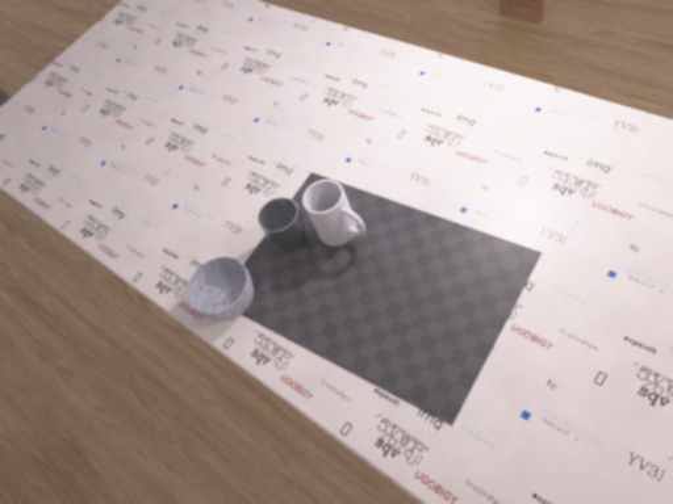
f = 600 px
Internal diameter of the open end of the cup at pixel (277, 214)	7 cm
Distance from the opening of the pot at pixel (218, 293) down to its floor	4 cm
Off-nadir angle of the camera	36 deg
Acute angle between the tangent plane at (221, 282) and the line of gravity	90 deg
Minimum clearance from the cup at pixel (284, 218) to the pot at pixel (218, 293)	6 cm
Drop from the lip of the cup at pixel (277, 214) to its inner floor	7 cm
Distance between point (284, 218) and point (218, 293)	17 cm
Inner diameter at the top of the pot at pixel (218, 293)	10 cm
